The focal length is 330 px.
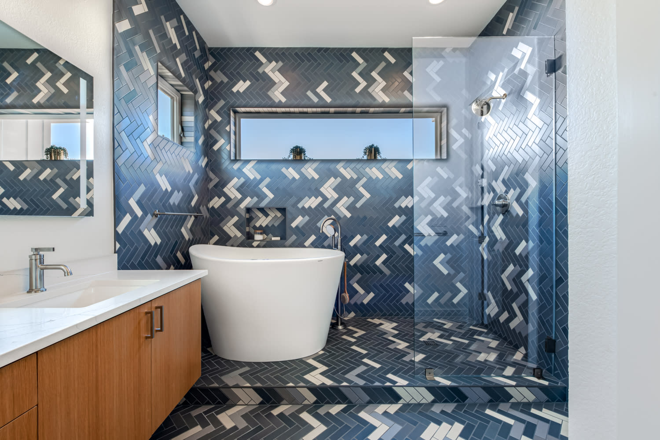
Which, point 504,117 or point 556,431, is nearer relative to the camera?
point 556,431

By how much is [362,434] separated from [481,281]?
1228mm

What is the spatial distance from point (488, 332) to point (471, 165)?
113 centimetres

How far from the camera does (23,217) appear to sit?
1.40m

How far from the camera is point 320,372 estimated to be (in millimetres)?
2197

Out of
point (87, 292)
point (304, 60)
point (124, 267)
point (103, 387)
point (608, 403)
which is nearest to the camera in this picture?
point (608, 403)

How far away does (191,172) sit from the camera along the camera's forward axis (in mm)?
3014

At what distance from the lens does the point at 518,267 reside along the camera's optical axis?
2215 millimetres

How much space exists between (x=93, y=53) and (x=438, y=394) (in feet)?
9.20

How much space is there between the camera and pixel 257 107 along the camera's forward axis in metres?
3.42

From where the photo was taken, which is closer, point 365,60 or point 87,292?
point 87,292

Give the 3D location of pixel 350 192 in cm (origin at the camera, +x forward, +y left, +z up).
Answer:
(345, -21, 29)

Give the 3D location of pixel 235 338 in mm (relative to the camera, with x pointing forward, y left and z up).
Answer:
(2371, 677, -848)

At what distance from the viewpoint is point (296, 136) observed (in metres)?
3.57

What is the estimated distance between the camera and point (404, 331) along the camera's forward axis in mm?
3020

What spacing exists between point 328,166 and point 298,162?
1.02 feet

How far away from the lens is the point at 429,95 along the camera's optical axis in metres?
2.23

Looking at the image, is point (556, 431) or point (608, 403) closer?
point (608, 403)

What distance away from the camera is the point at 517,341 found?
2.19 m

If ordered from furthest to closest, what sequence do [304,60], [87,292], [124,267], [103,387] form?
[304,60] → [124,267] → [87,292] → [103,387]

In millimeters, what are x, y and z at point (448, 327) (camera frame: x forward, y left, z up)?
(2197, -784, -710)

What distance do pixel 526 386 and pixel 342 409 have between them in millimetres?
1116

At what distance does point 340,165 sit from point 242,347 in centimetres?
197
